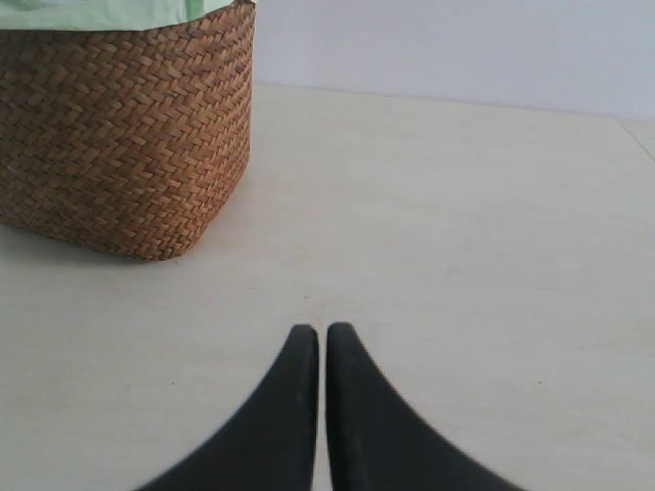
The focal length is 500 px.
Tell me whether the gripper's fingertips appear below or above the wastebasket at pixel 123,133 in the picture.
below

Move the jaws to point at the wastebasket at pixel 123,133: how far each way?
left by 11.7 centimetres / up by 1.8 centimetres

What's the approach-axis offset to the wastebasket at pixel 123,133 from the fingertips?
19.9 centimetres

